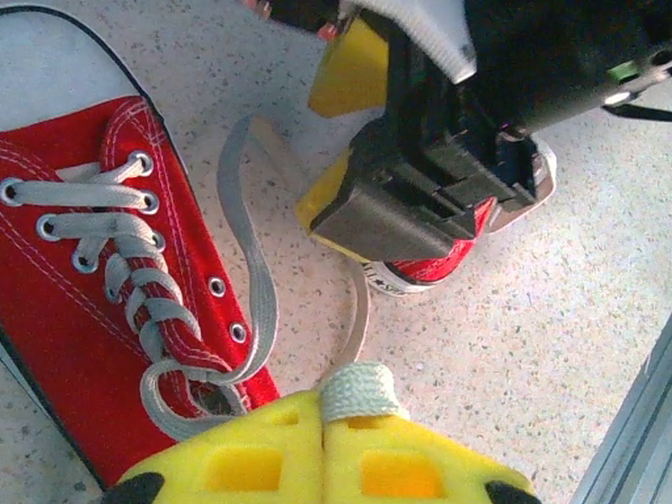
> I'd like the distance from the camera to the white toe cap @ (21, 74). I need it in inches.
6.7 in
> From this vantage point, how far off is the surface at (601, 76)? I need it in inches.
6.0 in
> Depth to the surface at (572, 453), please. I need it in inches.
13.0 in
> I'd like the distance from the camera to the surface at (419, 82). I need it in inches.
6.5 in
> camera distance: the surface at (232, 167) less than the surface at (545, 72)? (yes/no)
no
